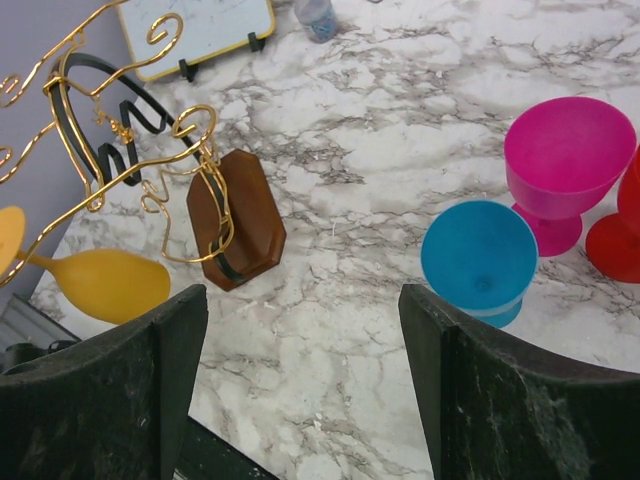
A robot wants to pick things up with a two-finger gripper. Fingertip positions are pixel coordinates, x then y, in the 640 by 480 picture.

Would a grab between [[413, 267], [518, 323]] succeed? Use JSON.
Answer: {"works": true}

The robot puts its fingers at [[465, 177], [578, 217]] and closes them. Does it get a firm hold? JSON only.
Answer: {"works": false, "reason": "misses"}

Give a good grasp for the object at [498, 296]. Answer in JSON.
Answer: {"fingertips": [[456, 313], [534, 230]]}

